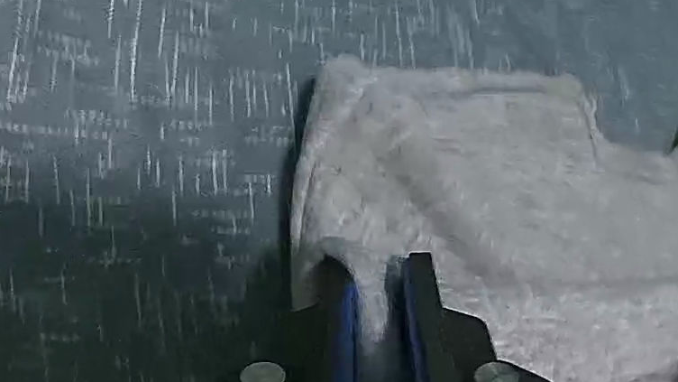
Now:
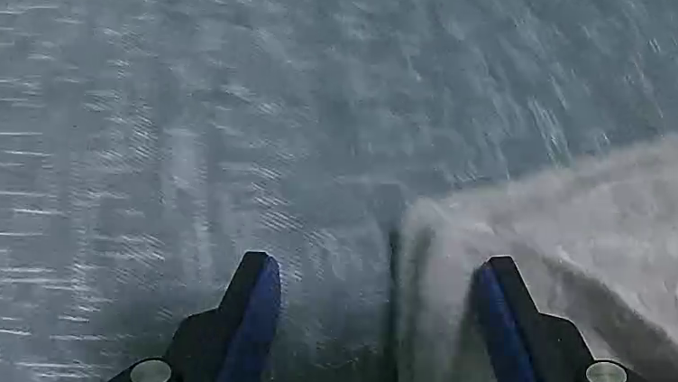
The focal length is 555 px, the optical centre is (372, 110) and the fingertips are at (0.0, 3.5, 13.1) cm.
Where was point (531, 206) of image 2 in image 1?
[429, 93]
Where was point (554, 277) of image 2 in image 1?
[439, 161]
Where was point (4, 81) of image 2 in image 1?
out of view
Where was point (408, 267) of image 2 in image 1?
[315, 112]
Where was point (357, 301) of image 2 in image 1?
[261, 135]
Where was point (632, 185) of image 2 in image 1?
[522, 106]
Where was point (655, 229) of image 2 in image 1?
[536, 151]
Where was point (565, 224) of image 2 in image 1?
[457, 119]
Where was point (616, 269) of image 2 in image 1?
[494, 175]
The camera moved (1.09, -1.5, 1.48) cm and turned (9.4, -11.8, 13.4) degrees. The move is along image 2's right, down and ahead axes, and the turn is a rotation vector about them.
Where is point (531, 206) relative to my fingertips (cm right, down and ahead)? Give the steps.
Same point in image 1: (429, 93)
Lens distortion: too large to triangulate
Estimated depth ≈ 17.9 cm
Right of the camera ≈ 5.3 cm
Down from the camera ≈ 3.2 cm
From the fingertips = (right, down, depth) − fingertips = (5.3, 3.2, 17.9) − (0.0, 3.5, 13.1) = (5.3, -0.3, 4.8) cm
Is that point where the fingertips would close? no
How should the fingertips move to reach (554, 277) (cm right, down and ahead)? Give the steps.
Same point in image 1: (439, 161)
Lens distortion: too large to triangulate
Estimated depth ≈ 15.9 cm
Right of the camera ≈ 5.6 cm
Down from the camera ≈ 5.1 cm
From the fingertips = (right, down, depth) − fingertips = (5.6, 5.1, 15.9) − (0.0, 3.5, 13.1) = (5.6, 1.6, 2.8) cm
Is that point where the fingertips would close? no
